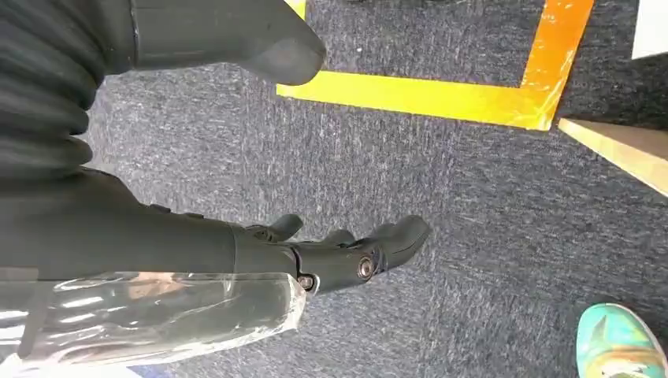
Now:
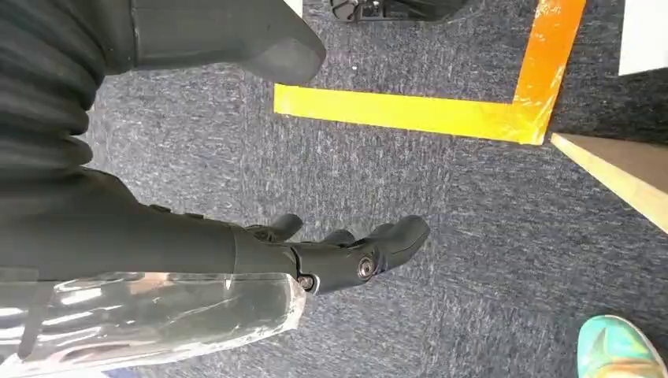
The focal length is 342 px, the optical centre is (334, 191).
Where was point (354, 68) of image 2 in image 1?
[358, 49]
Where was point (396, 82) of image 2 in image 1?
[401, 64]
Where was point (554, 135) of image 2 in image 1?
[563, 121]
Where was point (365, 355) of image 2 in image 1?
[364, 340]
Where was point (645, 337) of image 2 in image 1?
[646, 325]
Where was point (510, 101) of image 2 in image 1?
[517, 86]
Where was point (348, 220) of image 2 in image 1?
[350, 205]
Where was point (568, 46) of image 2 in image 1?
[580, 29]
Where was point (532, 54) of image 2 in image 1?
[542, 37]
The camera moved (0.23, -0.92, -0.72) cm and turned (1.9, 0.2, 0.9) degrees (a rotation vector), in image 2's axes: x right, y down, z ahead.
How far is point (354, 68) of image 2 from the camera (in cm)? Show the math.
Same point in image 1: (358, 49)
Lens distortion: small
Corrected for the turn = (358, 49) rotated by (-1.9, -0.2, -0.9) degrees = (354, 62)
Shift in y = 62 - 68 = -6 px, too small to triangulate
Depth ≈ 70.1 cm
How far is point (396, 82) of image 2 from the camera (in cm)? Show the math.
Same point in image 1: (401, 64)
Lens distortion: small
Corrected for the turn = (401, 64) rotated by (-1.9, -0.2, -0.9) degrees = (397, 76)
Shift in y = 76 - 82 = -6 px, too small to triangulate
Depth ≈ 67.1 cm
